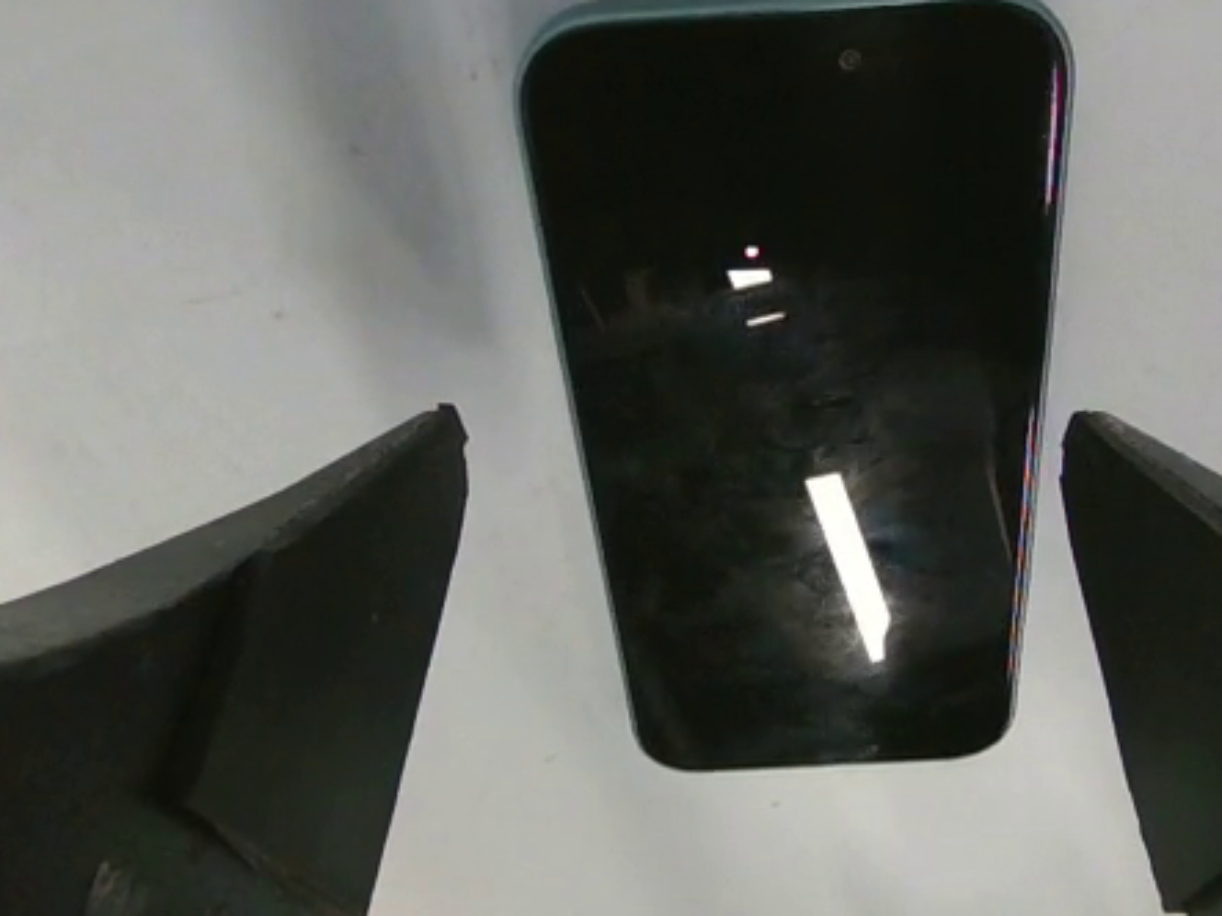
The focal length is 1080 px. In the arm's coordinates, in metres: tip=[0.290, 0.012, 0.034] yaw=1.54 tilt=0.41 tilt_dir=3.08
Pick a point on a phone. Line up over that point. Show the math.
Phone: at (798, 186)
Going straight down, the gripper lands at: (762, 375)
Error right in the image ≈ 0.006 m
Error up in the image ≈ 0.030 m
Image right, in the arm's axes = (cos(yaw), sin(yaw)) = (cos(1.54), sin(1.54)) = (0.031, 1.000)
Image up, in the arm's axes = (-sin(yaw), cos(yaw)) = (-1.000, 0.031)
Move = error right × image right + error up × image up = 0.006 × (0.031, 1.000) + 0.030 × (-1.000, 0.031) = (-0.030, 0.007) m
Goal = tip + move = (0.290, 0.012) + (-0.030, 0.007) = (0.260, 0.019) m
Length of the move = √((-0.030)² + 0.007²) = 0.031 m
Lined up before the move (within 0.02 m)? 0.031 ≥ 0.02, so no
